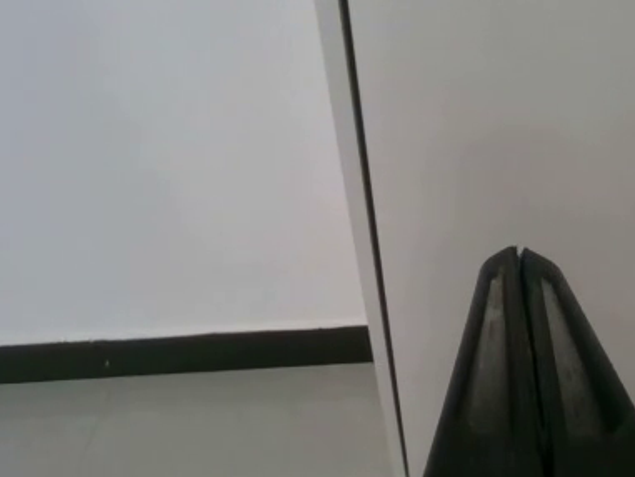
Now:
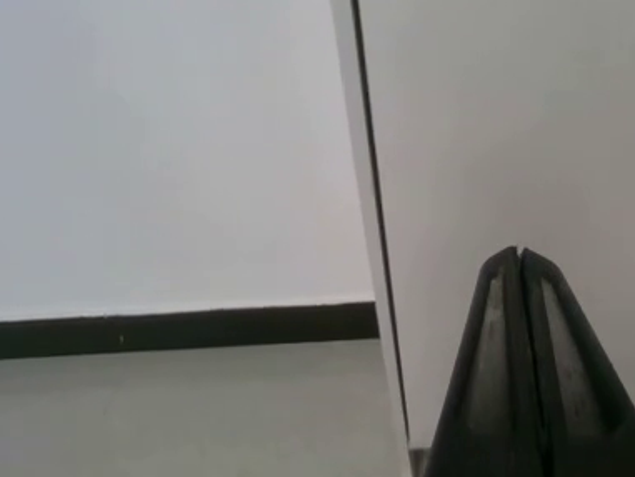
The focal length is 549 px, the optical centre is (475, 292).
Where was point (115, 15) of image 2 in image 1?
[93, 31]
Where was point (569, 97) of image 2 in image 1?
[586, 139]
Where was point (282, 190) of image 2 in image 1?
[274, 213]
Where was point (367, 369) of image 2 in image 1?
[362, 394]
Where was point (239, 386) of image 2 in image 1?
[230, 413]
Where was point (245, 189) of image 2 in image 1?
[235, 211]
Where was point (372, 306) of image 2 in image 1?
[366, 327]
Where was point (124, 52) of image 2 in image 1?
[103, 69]
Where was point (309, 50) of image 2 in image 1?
[301, 68]
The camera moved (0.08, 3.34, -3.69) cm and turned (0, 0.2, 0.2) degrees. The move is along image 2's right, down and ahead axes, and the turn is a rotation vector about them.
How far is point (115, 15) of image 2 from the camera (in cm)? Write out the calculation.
Same point in image 1: (93, 31)
Lens distortion: small
With the camera's turn undone = (93, 31) rotated by (0, -0.2, -0.2) degrees = (89, 32)
Parallax in x = 89 - 115 = -26 px
Pixels from centre = 89 - 475 = -386 px
Depth = (focal length · move right - pixels from centre · move ahead) / parallax = (549 · 0.08 - (-386) · (-3.69)) / (-26) = (43.92 - 1424.34) / (-26) = -1380.42 / (-26) = 53.1 cm
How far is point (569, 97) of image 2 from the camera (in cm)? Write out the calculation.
Same point in image 1: (586, 139)
Lens distortion: small
With the camera's turn undone = (586, 139) rotated by (0, -0.2, -0.2) degrees = (583, 139)
Parallax in y = 139 - 97 = 42 px
Pixels from centre = 139 - 292 = -153 px
Depth = (focal length · move down - pixels from centre · move ahead) / parallax = (549 · 3.34 - (-153) · (-3.69)) / 42 = (1833.66 - 564.57) / 42 = 1269.09 / 42 = 30.2 cm
